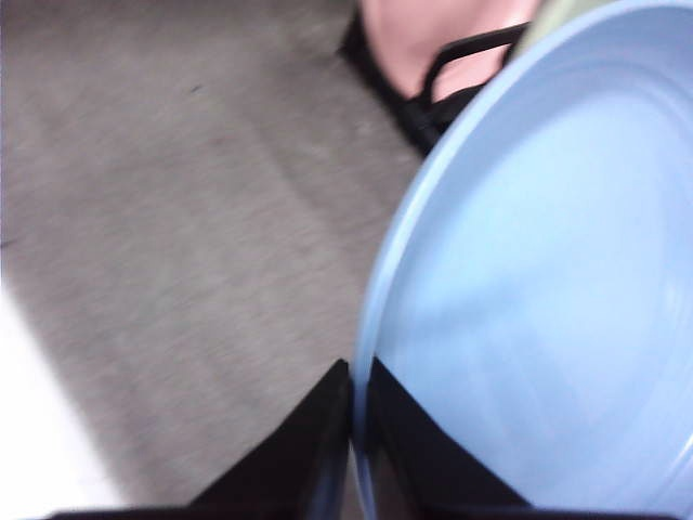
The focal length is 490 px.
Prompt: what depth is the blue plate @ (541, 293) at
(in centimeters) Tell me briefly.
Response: The depth of the blue plate @ (541, 293) is 14.4 cm.

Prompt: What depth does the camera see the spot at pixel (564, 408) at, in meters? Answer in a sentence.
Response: Relative to the camera, the spot at pixel (564, 408) sits at a depth of 0.154 m.

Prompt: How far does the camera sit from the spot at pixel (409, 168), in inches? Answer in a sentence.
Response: From where the picture was taken, the spot at pixel (409, 168) is about 15.1 in away.

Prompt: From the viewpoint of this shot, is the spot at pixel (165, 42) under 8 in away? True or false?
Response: false

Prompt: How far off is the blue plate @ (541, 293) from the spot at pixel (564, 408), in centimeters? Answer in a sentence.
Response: The vector from the spot at pixel (564, 408) to the blue plate @ (541, 293) has a length of 4.0 cm.

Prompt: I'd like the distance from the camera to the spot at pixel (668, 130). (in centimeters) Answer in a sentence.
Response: The spot at pixel (668, 130) is at a depth of 14.7 cm.

